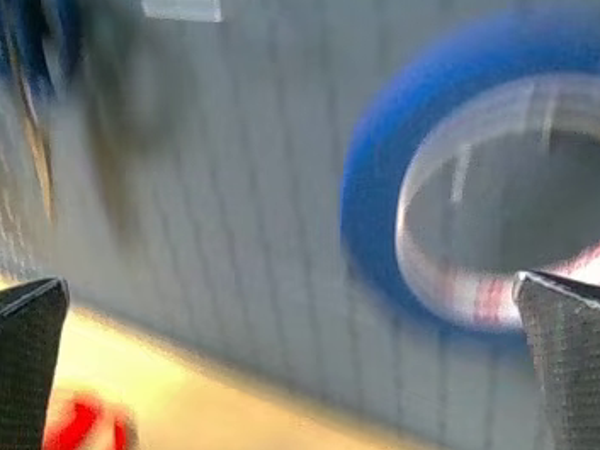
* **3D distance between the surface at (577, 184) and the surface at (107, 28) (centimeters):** 22.9
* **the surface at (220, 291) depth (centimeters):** 43.6
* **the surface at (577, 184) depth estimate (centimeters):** 24.8
